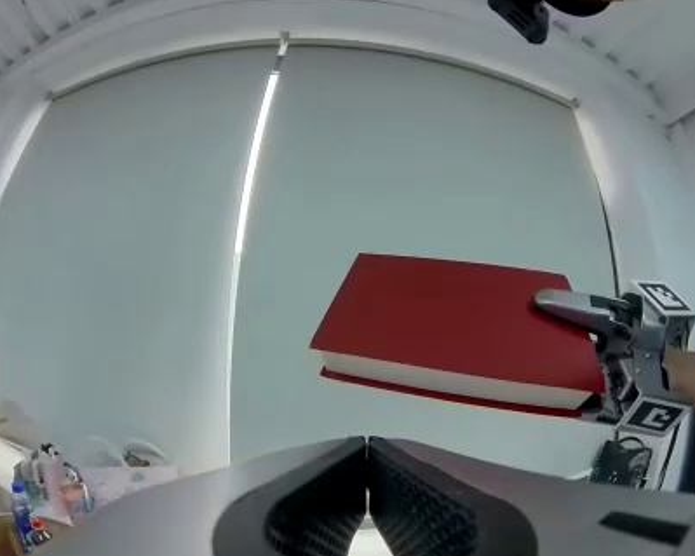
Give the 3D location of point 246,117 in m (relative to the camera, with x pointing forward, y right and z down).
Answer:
(1.037, -0.442, -0.705)

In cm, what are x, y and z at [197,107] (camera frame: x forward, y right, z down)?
(104.9, -70.2, -81.1)

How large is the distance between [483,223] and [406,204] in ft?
1.05

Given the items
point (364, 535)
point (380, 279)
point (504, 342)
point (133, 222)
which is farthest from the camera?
point (133, 222)

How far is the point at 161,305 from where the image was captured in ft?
2.78

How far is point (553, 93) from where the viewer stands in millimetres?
1176

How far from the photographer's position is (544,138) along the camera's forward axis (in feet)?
3.65

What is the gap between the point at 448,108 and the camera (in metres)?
1.09

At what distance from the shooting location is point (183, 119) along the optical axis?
1.03 metres

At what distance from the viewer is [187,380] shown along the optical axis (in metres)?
0.80

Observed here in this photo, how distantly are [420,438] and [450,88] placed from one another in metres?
1.57

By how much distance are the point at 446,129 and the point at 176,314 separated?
4.351ft

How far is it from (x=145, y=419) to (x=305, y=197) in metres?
1.01

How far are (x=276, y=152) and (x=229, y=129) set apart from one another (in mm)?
269

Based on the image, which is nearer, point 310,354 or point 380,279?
point 380,279

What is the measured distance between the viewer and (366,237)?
0.92 metres

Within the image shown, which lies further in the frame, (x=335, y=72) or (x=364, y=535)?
(x=335, y=72)

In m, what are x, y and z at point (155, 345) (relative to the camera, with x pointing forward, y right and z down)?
(0.815, -0.694, 0.231)

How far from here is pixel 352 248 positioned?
910 millimetres

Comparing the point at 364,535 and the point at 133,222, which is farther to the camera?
the point at 133,222

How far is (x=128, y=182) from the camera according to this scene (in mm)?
949

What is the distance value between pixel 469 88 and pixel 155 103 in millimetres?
1585

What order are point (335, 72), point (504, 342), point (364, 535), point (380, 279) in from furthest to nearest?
point (335, 72), point (364, 535), point (380, 279), point (504, 342)
